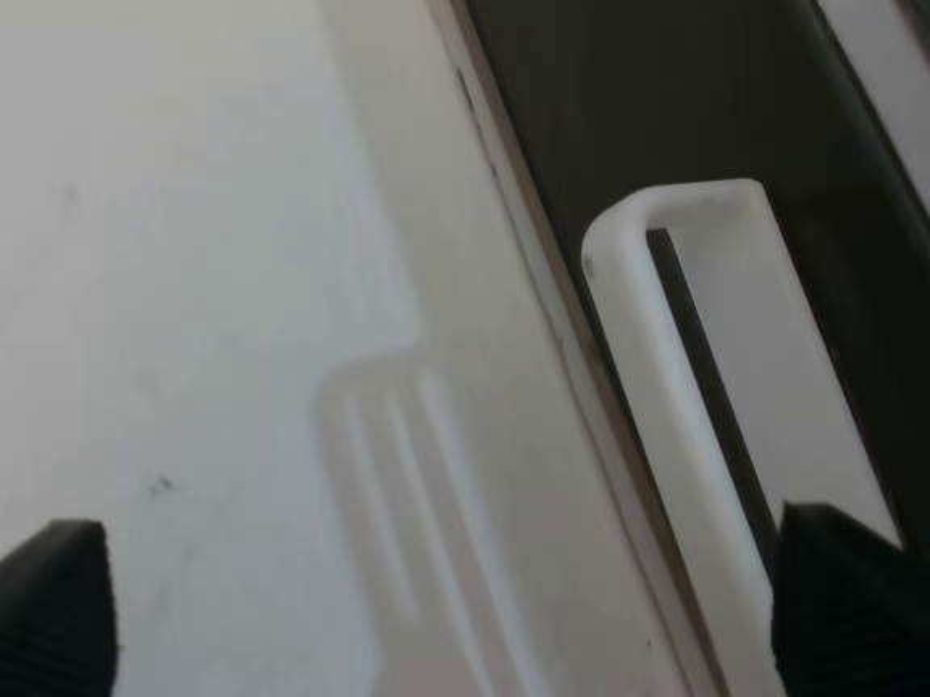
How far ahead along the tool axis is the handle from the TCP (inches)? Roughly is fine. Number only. 2
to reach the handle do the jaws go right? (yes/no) Yes.
